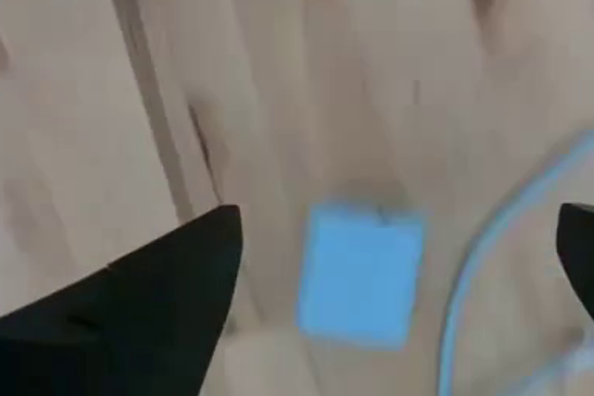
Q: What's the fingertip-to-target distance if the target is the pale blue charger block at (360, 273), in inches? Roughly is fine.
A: Estimated at 2 inches.
